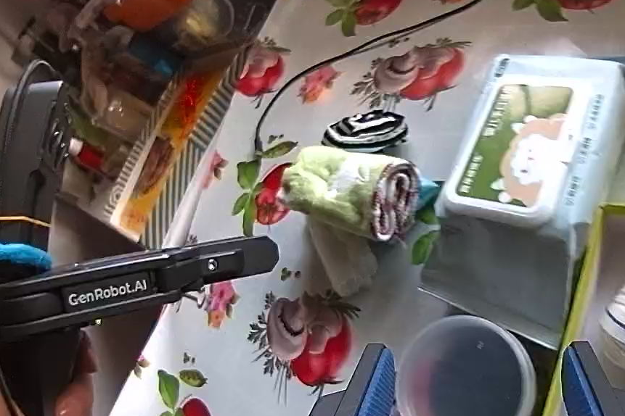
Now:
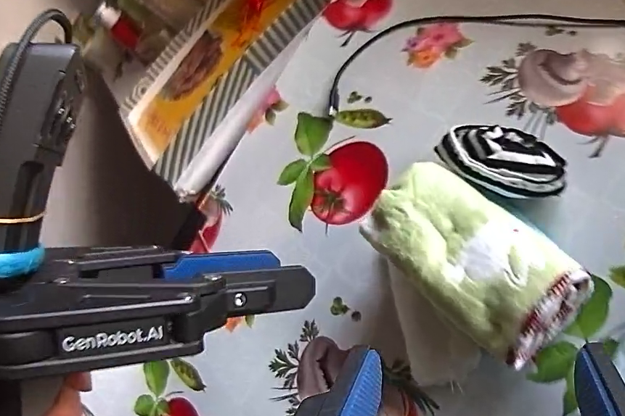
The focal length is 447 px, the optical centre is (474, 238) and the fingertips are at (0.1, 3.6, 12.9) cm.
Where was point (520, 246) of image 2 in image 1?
[364, 162]
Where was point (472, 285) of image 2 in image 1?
[341, 195]
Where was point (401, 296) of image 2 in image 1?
[318, 241]
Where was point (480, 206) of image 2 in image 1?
[343, 154]
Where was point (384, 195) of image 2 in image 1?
[287, 173]
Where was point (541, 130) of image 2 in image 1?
[392, 108]
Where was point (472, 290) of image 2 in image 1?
[341, 198]
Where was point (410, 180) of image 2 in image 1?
[300, 157]
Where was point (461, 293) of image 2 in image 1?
[336, 203]
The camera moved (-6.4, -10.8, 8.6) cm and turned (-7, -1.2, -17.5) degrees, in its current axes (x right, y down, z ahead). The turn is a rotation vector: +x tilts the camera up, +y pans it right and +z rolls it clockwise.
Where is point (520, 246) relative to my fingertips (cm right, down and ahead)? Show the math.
In image 1: (364, 162)
Lens distortion: small
Corrected for the turn = (364, 162) rotated by (7, 1.2, 17.5) degrees = (407, 76)
Parallax in y = 76 - 246 = -170 px
Pixels from centre = 76 - 238 = -162 px
Depth = (focal length * move down - pixels from centre * move ahead) / parallax = (447 * (-10.8) - (-162) * 8.6) / (-170) = (-4827.6 - (-1393.2)) / (-170) = -3434.4 / (-170) = 20.2 cm
Right of the camera = (x - centre x) * depth / focal length = (520 - 474) * 20.2 / 447 = 2.1 cm
Down from the camera = (y - centre y) * depth / focal length = (246 - 238) * 20.2 / 447 = 0.4 cm
From the fingertips = (right, down, depth) - fingertips = (2.1, 0.4, 20.2) - (0.1, 3.6, 12.9) = (2.0, -3.2, 7.3) cm
Would closing now pinch that exact spot? no
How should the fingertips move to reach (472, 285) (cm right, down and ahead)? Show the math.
In image 1: (341, 195)
Lens distortion: small
Corrected for the turn = (341, 195) rotated by (7, 1.2, 17.5) degrees = (376, 102)
Parallax in y = 102 - 285 = -183 px
Pixels from centre = 102 - 238 = -136 px
Depth = (focal length * move down - pixels from centre * move ahead) / parallax = (447 * (-10.8) - (-136) * 8.6) / (-183) = (-4827.6 - (-1169.6)) / (-183) = -3658 / (-183) = 20.0 cm
Right of the camera = (x - centre x) * depth / focal length = (472 - 474) * 20.0 / 447 = -0.1 cm
Down from the camera = (y - centre y) * depth / focal length = (285 - 238) * 20.0 / 447 = 2.1 cm
From the fingertips = (right, down, depth) - fingertips = (-0.1, 2.1, 20.0) - (0.1, 3.6, 12.9) = (-0.2, -1.5, 7.1) cm
Would closing now pinch that exact spot? no
